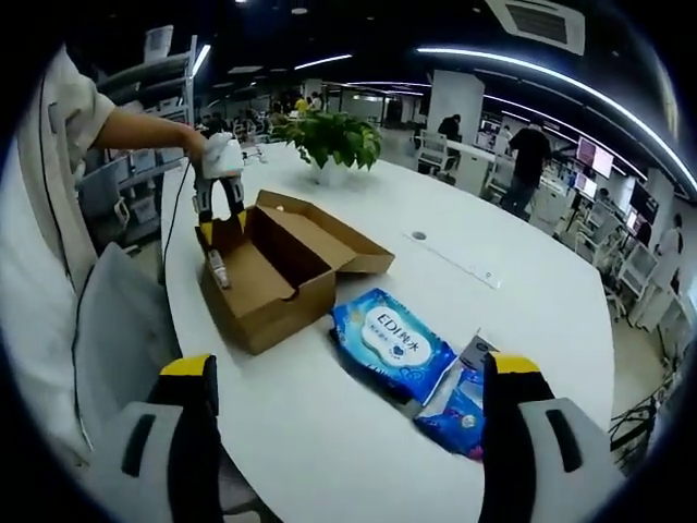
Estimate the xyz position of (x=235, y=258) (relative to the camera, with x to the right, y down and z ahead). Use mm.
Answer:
(-254, 3, 468)

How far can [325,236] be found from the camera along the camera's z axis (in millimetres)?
522

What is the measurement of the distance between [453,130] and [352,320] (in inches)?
213.58

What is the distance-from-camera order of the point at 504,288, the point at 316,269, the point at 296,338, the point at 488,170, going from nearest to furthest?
the point at 296,338, the point at 316,269, the point at 504,288, the point at 488,170

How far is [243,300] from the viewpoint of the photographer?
37.7 centimetres

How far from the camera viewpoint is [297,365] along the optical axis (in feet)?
0.96

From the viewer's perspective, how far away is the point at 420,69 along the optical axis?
4.09 m

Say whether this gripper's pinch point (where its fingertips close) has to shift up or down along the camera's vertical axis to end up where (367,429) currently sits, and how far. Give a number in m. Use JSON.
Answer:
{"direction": "down", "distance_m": 0.157}

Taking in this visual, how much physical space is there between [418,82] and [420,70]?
14.52 inches

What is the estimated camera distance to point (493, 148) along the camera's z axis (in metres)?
3.99

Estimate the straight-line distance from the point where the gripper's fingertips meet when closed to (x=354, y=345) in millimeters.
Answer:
175

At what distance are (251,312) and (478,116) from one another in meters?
5.95

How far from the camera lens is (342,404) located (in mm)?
251

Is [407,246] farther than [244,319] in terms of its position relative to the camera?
Yes

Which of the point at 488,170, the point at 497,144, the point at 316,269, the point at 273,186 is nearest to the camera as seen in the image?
the point at 316,269

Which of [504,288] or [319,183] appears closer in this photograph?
[504,288]

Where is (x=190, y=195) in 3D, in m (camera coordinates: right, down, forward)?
(-0.679, -0.263, 0.778)

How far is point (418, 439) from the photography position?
20.9 cm

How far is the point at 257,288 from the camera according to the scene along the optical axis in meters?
0.40

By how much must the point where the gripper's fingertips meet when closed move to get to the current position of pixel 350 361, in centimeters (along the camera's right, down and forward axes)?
(-1.1, 9.3, 17.8)

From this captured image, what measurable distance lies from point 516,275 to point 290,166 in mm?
1091

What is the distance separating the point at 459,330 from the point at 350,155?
26.16 inches

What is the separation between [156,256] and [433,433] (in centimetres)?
238.0

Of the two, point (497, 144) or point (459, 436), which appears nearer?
point (459, 436)

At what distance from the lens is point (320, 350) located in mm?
317

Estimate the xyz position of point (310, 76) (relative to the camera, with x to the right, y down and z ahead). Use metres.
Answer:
(-1.107, -5.163, 4.986)

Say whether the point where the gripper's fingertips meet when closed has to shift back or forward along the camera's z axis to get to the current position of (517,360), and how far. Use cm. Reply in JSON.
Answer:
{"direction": "back", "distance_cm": 4.8}
